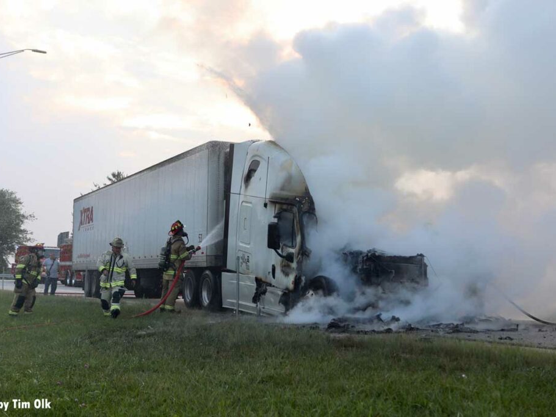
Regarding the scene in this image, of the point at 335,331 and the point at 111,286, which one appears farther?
the point at 111,286

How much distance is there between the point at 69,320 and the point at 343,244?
5.96m

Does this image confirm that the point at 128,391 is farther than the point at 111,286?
No

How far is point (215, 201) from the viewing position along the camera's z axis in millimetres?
16200

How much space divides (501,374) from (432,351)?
143 cm

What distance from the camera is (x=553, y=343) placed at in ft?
31.1

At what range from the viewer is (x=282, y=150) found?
45.9ft

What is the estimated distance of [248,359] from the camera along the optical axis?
303 inches

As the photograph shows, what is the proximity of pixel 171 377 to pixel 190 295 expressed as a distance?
10479 mm

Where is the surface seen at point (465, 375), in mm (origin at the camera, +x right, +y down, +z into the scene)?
(1862, 1656, 6485)

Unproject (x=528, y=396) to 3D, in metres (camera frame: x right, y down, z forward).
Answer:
(2.13, 1.60, 5.55)

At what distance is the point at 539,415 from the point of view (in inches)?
200

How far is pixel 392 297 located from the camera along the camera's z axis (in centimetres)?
1192

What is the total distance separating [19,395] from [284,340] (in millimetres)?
3674

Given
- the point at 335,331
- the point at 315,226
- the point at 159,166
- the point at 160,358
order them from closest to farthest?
the point at 160,358, the point at 335,331, the point at 315,226, the point at 159,166

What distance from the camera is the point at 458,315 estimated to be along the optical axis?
12247mm

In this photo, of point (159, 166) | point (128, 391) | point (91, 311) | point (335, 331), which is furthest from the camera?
point (159, 166)

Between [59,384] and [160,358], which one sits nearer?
[59,384]

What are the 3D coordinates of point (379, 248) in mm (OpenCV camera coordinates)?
(1960, 768, 12604)

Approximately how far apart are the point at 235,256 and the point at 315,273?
300cm

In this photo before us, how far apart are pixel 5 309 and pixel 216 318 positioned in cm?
678

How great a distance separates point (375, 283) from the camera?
1185 centimetres

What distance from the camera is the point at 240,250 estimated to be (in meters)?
14.9
